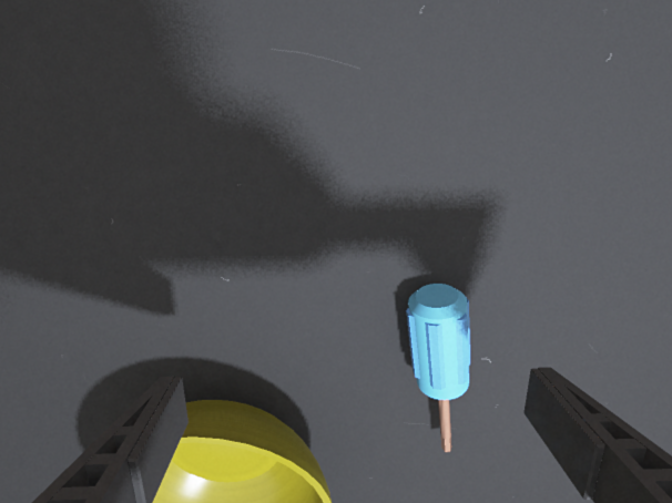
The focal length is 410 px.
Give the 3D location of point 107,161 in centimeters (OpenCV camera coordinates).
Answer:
(-7.9, -3.1, 14.0)

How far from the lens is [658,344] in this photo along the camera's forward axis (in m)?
0.189

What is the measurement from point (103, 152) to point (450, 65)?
119mm

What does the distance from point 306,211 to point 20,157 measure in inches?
3.90

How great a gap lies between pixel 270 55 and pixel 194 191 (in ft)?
0.175

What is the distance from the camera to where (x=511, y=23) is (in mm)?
125

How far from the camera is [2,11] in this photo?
4.68 inches

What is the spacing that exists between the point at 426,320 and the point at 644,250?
0.096 meters

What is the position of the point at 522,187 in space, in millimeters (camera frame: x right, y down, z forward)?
(69, -23, 151)

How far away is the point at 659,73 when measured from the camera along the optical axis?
0.134 meters

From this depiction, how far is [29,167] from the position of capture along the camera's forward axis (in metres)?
0.140

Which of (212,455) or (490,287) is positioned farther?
(212,455)

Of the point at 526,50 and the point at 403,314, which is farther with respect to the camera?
the point at 403,314

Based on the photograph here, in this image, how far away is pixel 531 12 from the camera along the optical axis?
0.124m

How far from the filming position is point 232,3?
0.120 metres

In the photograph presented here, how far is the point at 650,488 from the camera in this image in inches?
3.30
